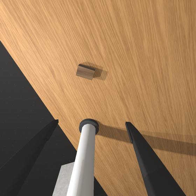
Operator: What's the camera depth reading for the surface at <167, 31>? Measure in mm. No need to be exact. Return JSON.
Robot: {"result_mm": 394}
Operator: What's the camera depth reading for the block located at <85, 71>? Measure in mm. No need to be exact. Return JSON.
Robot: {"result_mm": 420}
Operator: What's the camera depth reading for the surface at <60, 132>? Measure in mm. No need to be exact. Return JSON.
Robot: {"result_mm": 1589}
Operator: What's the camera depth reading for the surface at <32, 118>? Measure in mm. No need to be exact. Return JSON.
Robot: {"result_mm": 1504}
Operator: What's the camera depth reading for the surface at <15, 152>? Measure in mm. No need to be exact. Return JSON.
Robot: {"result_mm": 1762}
